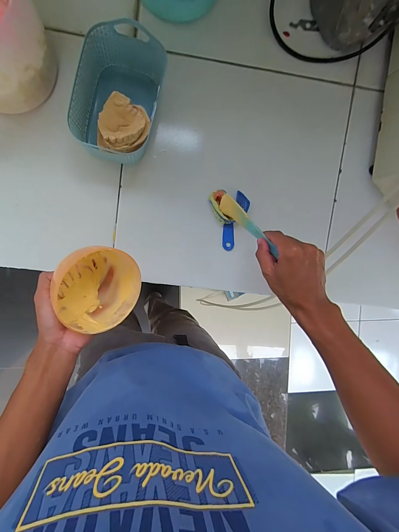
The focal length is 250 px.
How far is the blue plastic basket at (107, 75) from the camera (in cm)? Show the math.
Edges: (134, 20), (101, 158)
Physical span ~ 22.4 cm
Span in the image = sqrt((134 - 101)**2 + (158 - 20)**2) = 142 px
Depth = focal length * physical span / span in the image = 250 * 22.4 / 142 = 39.4 cm
